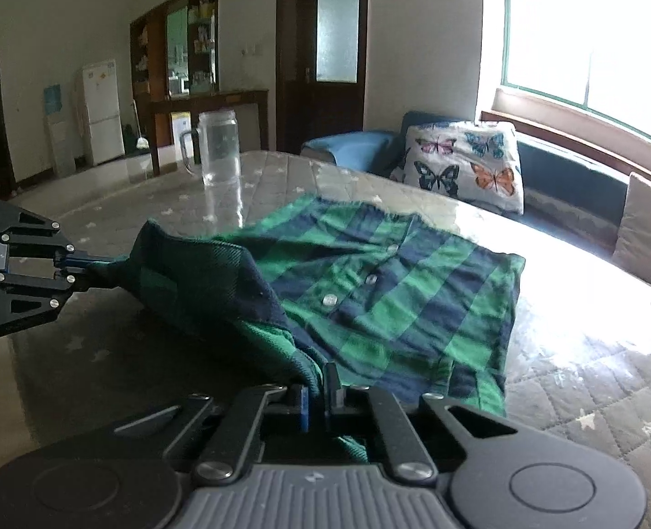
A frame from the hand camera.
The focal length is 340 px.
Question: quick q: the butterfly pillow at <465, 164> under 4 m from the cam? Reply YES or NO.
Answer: YES

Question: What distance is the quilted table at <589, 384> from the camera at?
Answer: roughly 0.24 m

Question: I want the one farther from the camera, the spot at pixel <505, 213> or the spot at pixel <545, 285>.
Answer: the spot at pixel <505, 213>

